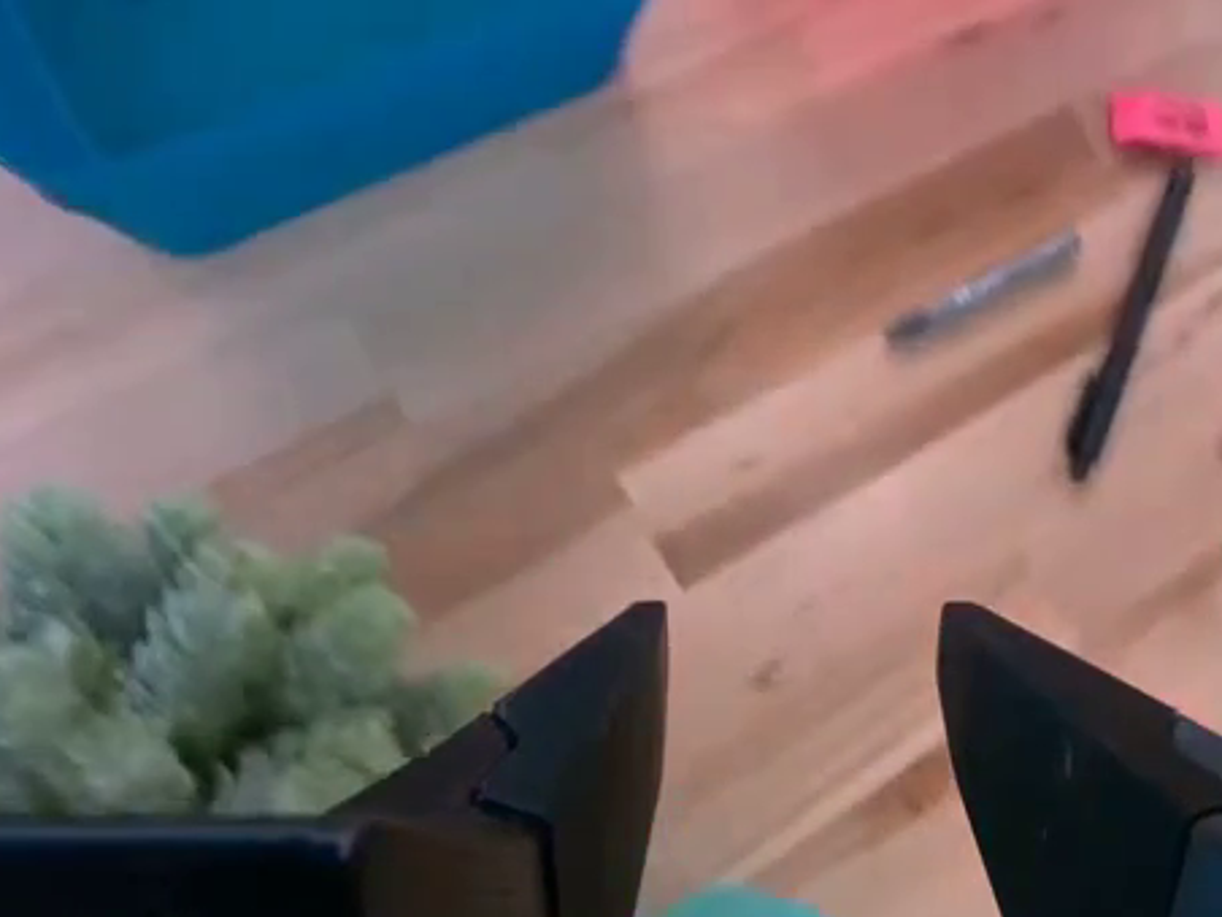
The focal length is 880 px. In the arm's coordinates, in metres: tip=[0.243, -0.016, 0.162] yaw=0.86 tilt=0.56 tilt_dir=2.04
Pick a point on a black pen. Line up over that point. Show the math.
Black pen: pixel (1101, 393)
Where the gripper would land: (646, 644)
Error right in the image ≈ 0.166 m
Error up in the image ≈ 0.090 m
Image right, in the arm's axes = (cos(yaw), sin(yaw)) = (cos(0.86), sin(0.86)) = (0.652, 0.758)
Image up, in the arm's axes = (-sin(yaw), cos(yaw)) = (-0.758, 0.652)
Move = error right * image right + error up * image up = 0.166 * (0.652, 0.758) + 0.090 * (-0.758, 0.652) = (0.040, 0.185) m
New position = tip + move = (0.243, -0.016) + (0.040, 0.185) = (0.283, 0.169) m
Length of the move = sqrt(0.040^2 + 0.185^2) = 0.189 m
Lined up to begin with (within 0.02 m)? 0.189 >= 0.02, so no
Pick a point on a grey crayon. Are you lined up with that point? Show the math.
Grey crayon: pixel (928, 323)
Where the gripper would land: (646, 644)
Error right in the image ≈ 0.100 m
Error up in the image ≈ 0.114 m
Image right, in the arm's axes = (cos(yaw), sin(yaw)) = (cos(0.86), sin(0.86)) = (0.652, 0.758)
Image up, in the arm's axes = (-sin(yaw), cos(yaw)) = (-0.758, 0.652)
Move = error right * image right + error up * image up = 0.100 * (0.652, 0.758) + 0.114 * (-0.758, 0.652) = (-0.021, 0.150) m
New position = tip + move = (0.243, -0.016) + (-0.021, 0.150) = (0.222, 0.134) m
Length of the move = sqrt((-0.021)^2 + 0.150^2) = 0.151 m
Lined up (within 0.02 m)? 0.151 >= 0.02, so no
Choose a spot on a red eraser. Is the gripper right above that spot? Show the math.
Red eraser: pixel (1161, 123)
Where the gripper would land: (646, 644)
Error right in the image ≈ 0.202 m
Error up in the image ≈ 0.204 m
Image right, in the arm's axes = (cos(yaw), sin(yaw)) = (cos(0.86), sin(0.86)) = (0.652, 0.758)
Image up, in the arm's axes = (-sin(yaw), cos(yaw)) = (-0.758, 0.652)
Move = error right * image right + error up * image up = 0.202 * (0.652, 0.758) + 0.204 * (-0.758, 0.652) = (-0.023, 0.286) m
New position = tip + move = (0.243, -0.016) + (-0.023, 0.286) = (0.220, 0.270) m
Length of the move = sqrt((-0.023)^2 + 0.286^2) = 0.287 m
Lined up (within 0.02 m)? 0.287 >= 0.02, so no
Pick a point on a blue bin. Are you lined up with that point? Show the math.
Blue bin: pixel (290, 125)
Where the gripper would land: (646, 644)
Error right in the image ≈ -0.101 m
Error up in the image ≈ 0.132 m
Image right, in the arm's axes = (cos(yaw), sin(yaw)) = (cos(0.86), sin(0.86)) = (0.652, 0.758)
Image up, in the arm's axes = (-sin(yaw), cos(yaw)) = (-0.758, 0.652)
Move = error right * image right + error up * image up = -0.101 * (0.652, 0.758) + 0.132 * (-0.758, 0.652) = (-0.166, 0.010) m
New position = tip + move = (0.243, -0.016) + (-0.166, 0.010) = (0.077, -0.006) m
Length of the move = sqrt((-0.166)^2 + 0.010^2) = 0.166 m
Lined up (within 0.02 m)? 0.166 >= 0.02, so no
